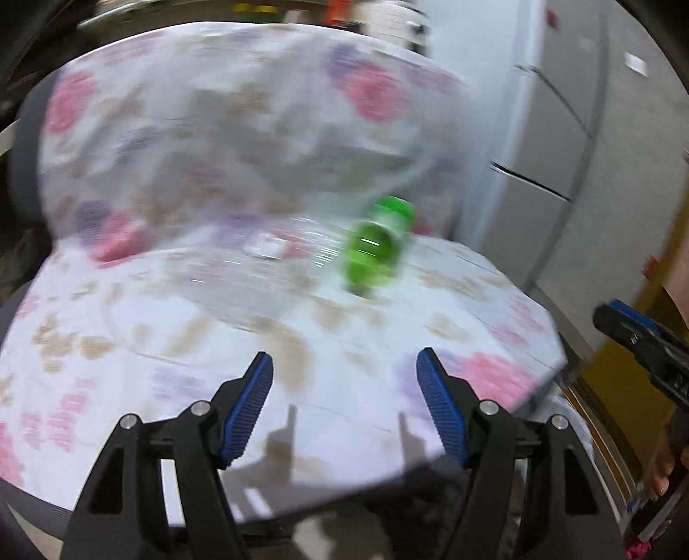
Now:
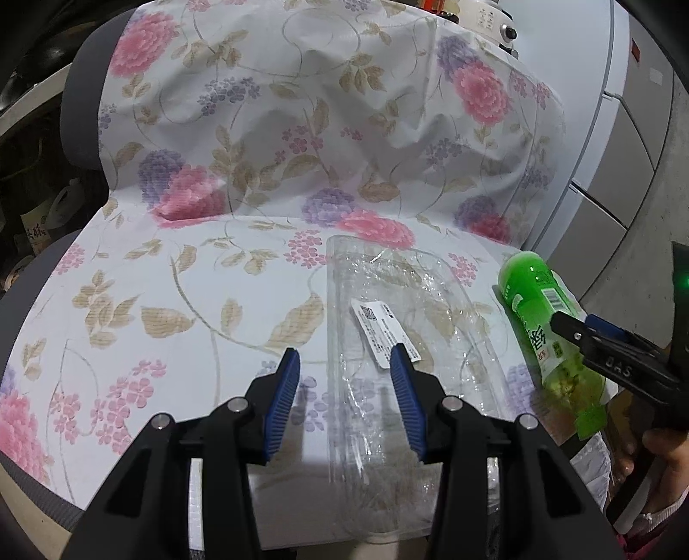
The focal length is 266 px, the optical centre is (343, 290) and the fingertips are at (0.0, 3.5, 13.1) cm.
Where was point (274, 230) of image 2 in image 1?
[186, 259]
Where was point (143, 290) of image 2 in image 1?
[84, 324]
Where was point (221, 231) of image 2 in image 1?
[142, 266]
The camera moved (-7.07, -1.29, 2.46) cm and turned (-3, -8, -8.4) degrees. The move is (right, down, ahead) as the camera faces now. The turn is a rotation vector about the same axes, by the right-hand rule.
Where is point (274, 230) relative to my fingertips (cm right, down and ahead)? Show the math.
Same point in image 1: (186, 259)
Lens distortion: too large to triangulate
Depth by eye ≈ 29.1 cm
Right of the camera ≈ -7.9 cm
Down from the camera ≈ -6.8 cm
From the fingertips = (right, down, depth) − fingertips = (-7.9, -6.8, 29.1) − (0.0, 3.5, 13.1) = (-7.9, -10.3, 16.0) cm
Between the fingers? no
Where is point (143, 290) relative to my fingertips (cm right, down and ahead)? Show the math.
Same point in image 1: (84, 324)
Lens distortion: too large to triangulate
Depth by eye ≈ 19.1 cm
Right of the camera ≈ -18.2 cm
Down from the camera ≈ 0.0 cm
From the fingertips = (right, down, depth) − fingertips = (-18.2, 0.0, 19.1) − (0.0, 3.5, 13.1) = (-18.2, -3.5, 6.0) cm
Between the fingers? no
